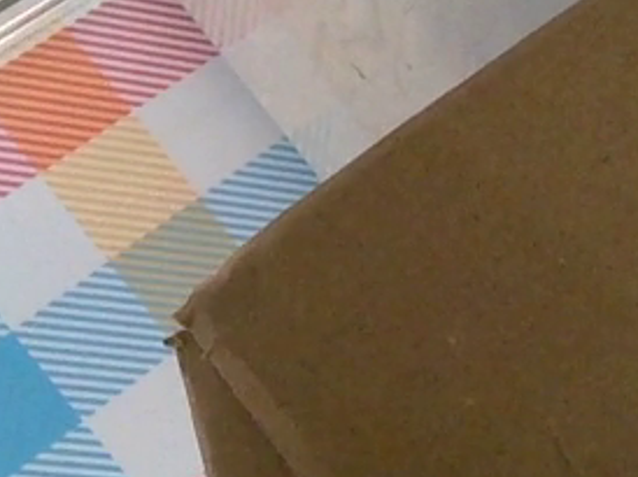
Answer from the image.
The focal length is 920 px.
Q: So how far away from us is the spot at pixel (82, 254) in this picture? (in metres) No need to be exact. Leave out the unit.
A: 0.74
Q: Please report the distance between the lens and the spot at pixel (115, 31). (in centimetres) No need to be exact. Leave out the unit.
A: 78
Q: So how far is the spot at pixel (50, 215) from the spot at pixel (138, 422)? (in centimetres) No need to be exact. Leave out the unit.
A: 18
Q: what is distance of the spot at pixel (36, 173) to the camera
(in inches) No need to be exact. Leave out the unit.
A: 29
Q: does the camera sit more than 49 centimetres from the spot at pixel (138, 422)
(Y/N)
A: Y
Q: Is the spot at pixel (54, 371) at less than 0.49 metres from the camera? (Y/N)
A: N
